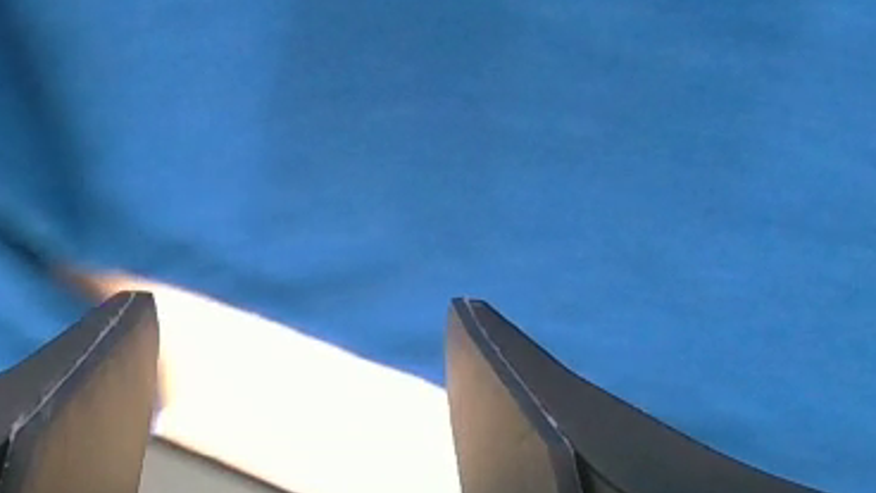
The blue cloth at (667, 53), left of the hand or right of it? Right
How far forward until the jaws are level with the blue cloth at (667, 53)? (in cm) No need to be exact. 6 centimeters
